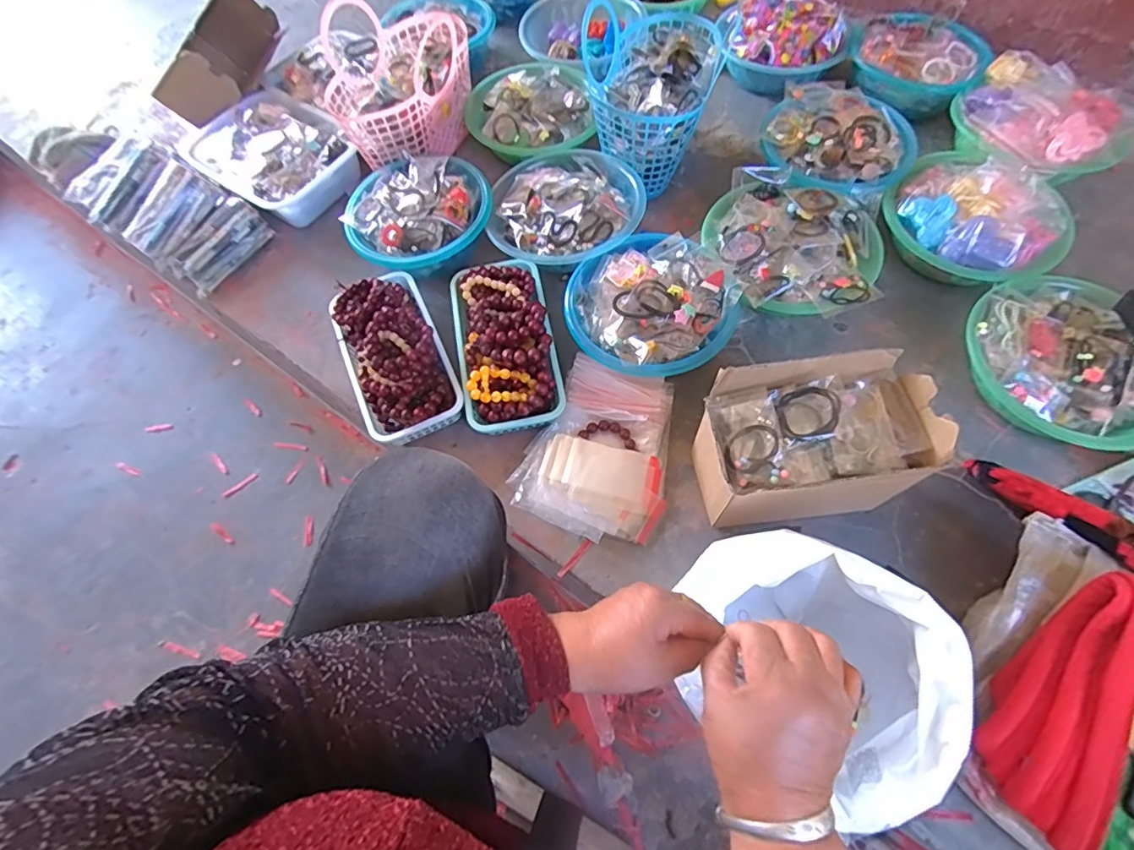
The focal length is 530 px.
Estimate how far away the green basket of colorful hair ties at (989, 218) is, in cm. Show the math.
Edges: (884, 218), (1074, 218)
True span: about 27.1 cm
Span in the image = 1074 - 884 = 190 px
Distance = focal length * true span / span in the image = 530 * 27.1 / 190 = 75.6 cm
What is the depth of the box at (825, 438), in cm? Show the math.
Edges: (692, 461), (959, 426)
True span: about 29.8 cm
Span in the image = sqrt((959 - 692)^2 + (461 - 426)^2) = 269 px
Distance = focal length * true span / span in the image = 530 * 29.8 / 269 = 58.7 cm
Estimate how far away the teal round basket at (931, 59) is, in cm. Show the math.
Edges: (852, 58), (993, 58)
True span: about 24.3 cm
Span in the image = 993 - 852 = 141 px
Distance = focal length * true span / span in the image = 530 * 24.3 / 141 = 91.3 cm
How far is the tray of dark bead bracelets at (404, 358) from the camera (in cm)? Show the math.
Edges: (370, 278), (423, 437)
True span: about 22.6 cm
Span in the image = sqrt((423 - 370)^2 + (437 - 278)^2) = 168 px
Distance = focal length * true span / span in the image = 530 * 22.6 / 168 = 71.3 cm
